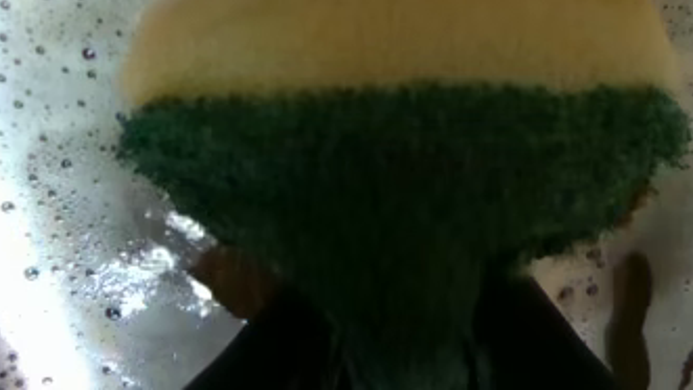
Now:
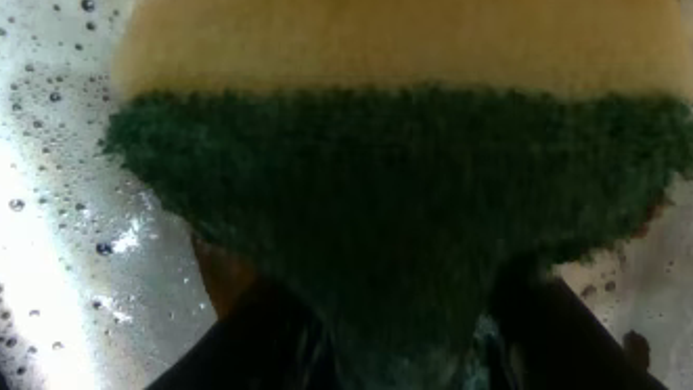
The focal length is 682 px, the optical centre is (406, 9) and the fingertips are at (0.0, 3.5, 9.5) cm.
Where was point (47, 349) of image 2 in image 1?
out of view
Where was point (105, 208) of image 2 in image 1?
[113, 272]
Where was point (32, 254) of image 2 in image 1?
[45, 322]
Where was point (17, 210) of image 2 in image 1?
[32, 279]
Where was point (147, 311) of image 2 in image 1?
[155, 373]
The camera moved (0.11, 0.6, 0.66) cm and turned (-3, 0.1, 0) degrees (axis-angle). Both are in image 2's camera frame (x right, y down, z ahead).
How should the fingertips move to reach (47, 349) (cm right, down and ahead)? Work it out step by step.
Same point in image 1: out of view, so can't triangulate
Estimated depth ~ 9.2 cm
Right of the camera = (x - centre x) * depth / focal length = (47 - 406) * 9.2 / 682 = -4.8 cm
Down from the camera = (y - centre y) * depth / focal length = (349 - 9) * 9.2 / 682 = 4.6 cm
From the fingertips = (right, down, depth) - fingertips = (-4.8, 4.6, 9.2) - (0.0, 3.5, 9.5) = (-4.8, 1.1, -0.3) cm
Between the fingers? maybe
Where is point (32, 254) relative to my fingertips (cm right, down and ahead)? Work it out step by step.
Same point in image 1: (45, 322)
Lens distortion: small
With the camera's turn undone = (45, 322) rotated by (3, -0.1, 0) degrees = (51, 280)
Parallax in y = 280 - 254 = 26 px
Pixels from centre = 280 - 9 = 271 px
Depth = (focal length * move down - pixels from centre * move ahead) / parallax = (682 * 0.6 - 271 * 0.66) / 26 = (409.2 - 178.86) / 26 = 230.34 / 26 = 8.9 cm
Right of the camera = (x - centre x) * depth / focal length = (32 - 406) * 8.9 / 682 = -4.9 cm
Down from the camera = (y - centre y) * depth / focal length = (254 - 9) * 8.9 / 682 = 3.2 cm
From the fingertips = (right, down, depth) - fingertips = (-4.9, 3.2, 8.9) - (0.0, 3.5, 9.5) = (-4.9, -0.3, -0.6) cm
Between the fingers? maybe
